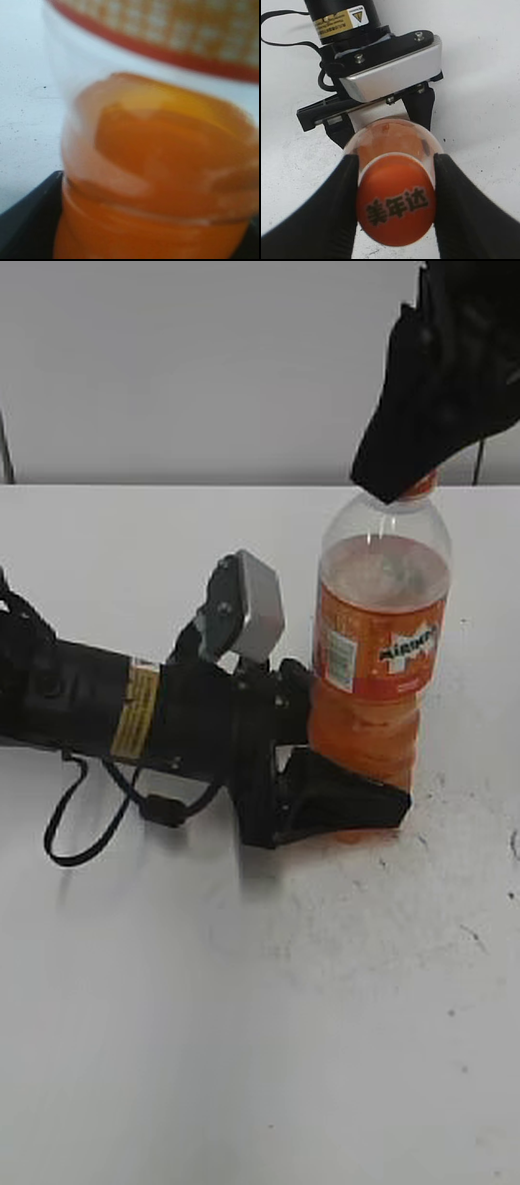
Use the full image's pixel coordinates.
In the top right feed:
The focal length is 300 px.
Question: I want to know how far the orange cap at (396, 206) is from the camera. I need it in centimeters. No need to be exact.
Answer: about 10 centimetres

